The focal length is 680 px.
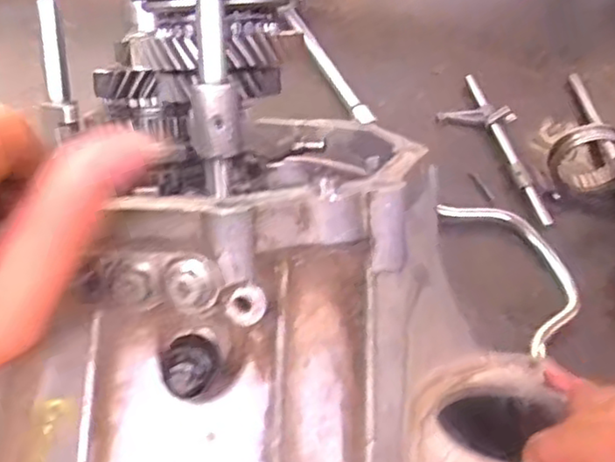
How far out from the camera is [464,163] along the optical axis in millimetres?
692

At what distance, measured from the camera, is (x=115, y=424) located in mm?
259

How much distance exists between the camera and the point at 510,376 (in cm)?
35.0

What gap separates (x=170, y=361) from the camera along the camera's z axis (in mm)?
241

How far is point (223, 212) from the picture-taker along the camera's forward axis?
239 millimetres

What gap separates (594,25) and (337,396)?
80.6cm

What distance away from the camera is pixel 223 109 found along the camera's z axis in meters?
0.272

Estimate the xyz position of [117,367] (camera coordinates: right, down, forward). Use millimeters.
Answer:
(-75, 52, 265)

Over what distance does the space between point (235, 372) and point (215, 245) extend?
0.174ft

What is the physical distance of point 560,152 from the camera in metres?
0.634

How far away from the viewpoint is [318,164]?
0.397 meters

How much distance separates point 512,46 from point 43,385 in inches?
31.42

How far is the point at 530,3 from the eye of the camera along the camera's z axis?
2.986 feet

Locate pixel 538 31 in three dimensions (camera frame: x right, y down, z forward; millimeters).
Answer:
(298, -264, 910)

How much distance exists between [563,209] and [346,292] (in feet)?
1.408

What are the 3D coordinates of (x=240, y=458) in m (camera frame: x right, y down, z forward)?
(-0.026, 0.082, 0.257)
